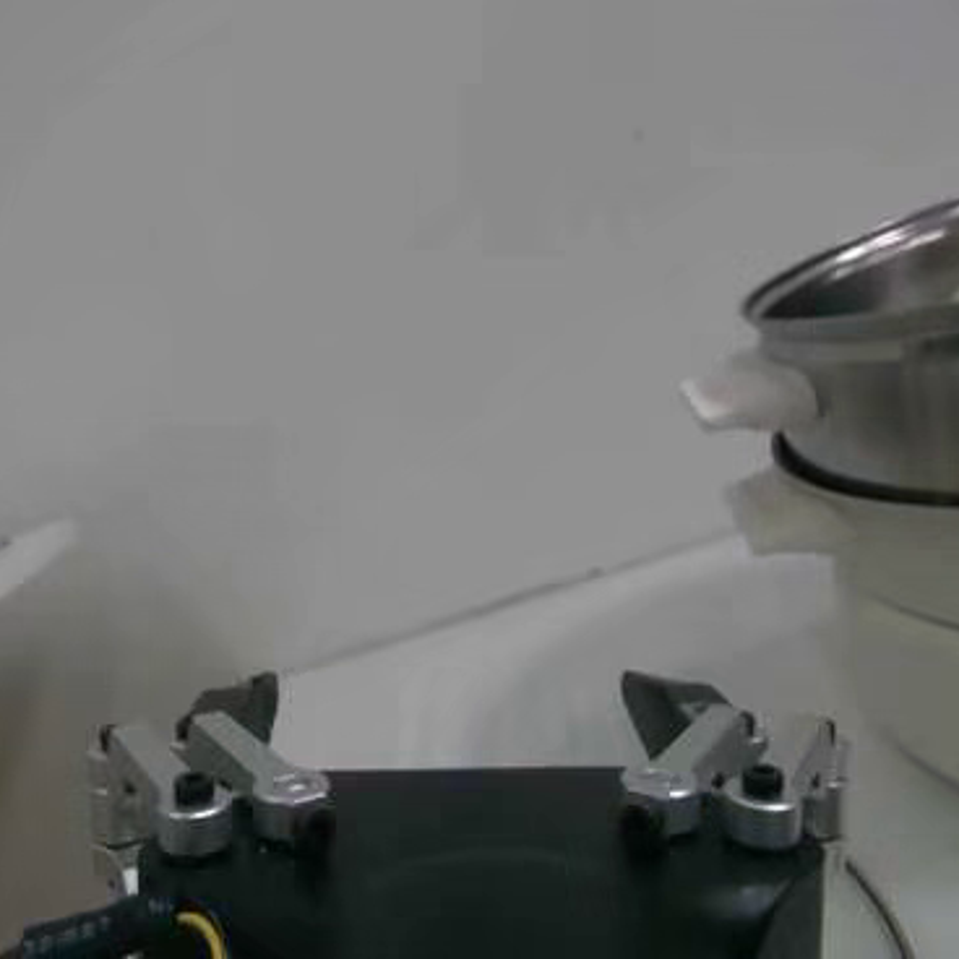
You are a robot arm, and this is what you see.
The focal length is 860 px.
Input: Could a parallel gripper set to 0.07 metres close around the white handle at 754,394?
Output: Yes.
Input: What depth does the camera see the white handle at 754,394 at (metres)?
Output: Approximately 0.356 metres.
